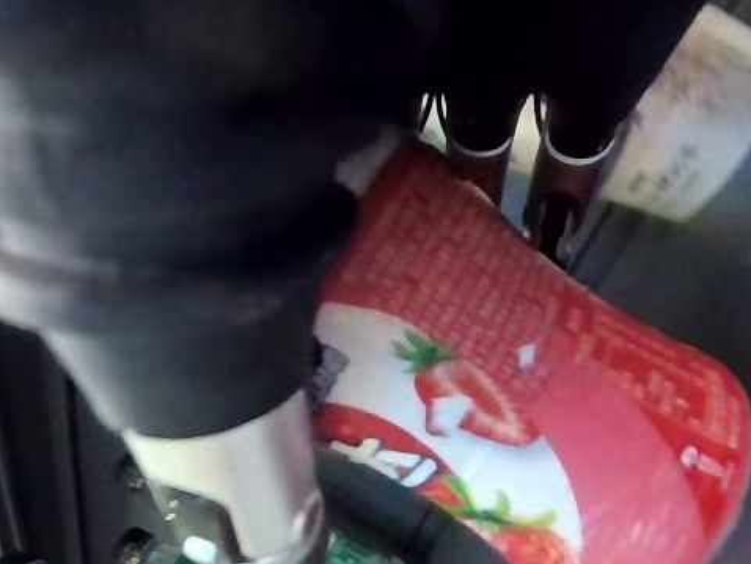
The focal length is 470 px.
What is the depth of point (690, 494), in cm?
8.9
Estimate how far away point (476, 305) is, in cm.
8.7
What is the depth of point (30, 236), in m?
0.050
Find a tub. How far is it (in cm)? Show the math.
Position in the image: (558, 426)
Edges: (427, 498), (584, 286)
Size in pixels = √((584 - 427)² + (498 - 286)²) = 264 px
True size ≈ 5.3 cm
Distance from the camera = focal length · true size / size in pixels = 470 · 5.3 / 264 = 9.4 cm
